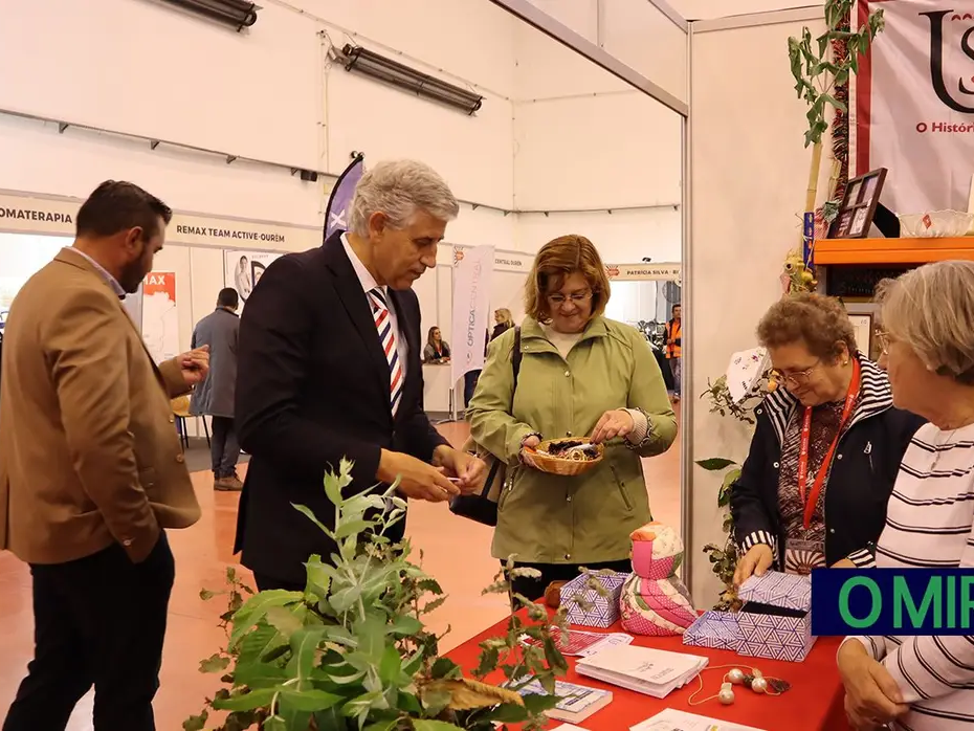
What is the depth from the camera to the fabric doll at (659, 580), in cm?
181.5
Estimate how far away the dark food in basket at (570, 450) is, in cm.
237.3
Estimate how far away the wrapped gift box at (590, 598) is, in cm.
185.2
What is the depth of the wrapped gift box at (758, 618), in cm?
173.4
